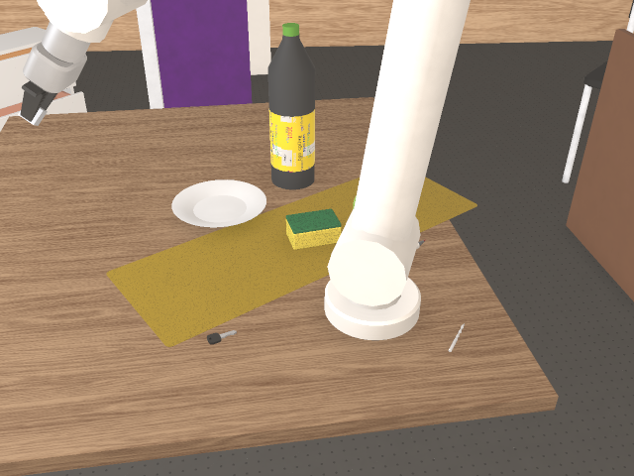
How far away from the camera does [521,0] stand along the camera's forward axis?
4.322 metres

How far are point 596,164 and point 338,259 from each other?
170.3 cm

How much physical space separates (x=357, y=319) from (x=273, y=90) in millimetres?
497

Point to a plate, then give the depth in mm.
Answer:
[219, 203], 1248 mm

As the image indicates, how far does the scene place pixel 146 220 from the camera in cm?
120.4

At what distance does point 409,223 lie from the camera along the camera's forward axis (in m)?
0.875

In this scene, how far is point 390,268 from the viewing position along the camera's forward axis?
870 millimetres

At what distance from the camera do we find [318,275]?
1067mm

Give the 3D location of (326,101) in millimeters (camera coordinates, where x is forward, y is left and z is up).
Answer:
(1693, -24, 352)

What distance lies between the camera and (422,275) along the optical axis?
1.070m

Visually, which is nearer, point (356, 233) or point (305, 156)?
point (356, 233)

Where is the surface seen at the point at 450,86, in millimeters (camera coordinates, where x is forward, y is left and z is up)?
(3762, -765, 867)

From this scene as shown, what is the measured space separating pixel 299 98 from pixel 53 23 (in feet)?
1.527

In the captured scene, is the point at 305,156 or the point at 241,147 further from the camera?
the point at 241,147

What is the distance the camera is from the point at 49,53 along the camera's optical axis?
89.6cm

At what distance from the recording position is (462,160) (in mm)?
2983

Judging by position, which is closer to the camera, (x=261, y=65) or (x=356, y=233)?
(x=356, y=233)

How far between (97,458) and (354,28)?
3.937 meters
